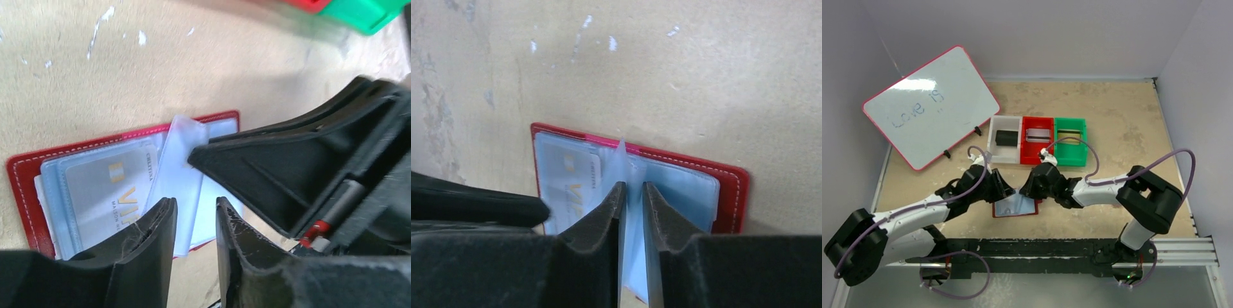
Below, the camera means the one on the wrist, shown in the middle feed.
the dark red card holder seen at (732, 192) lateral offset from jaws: 4.5 cm right
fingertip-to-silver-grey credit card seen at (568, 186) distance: 6.1 cm
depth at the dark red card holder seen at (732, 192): 12.7 cm
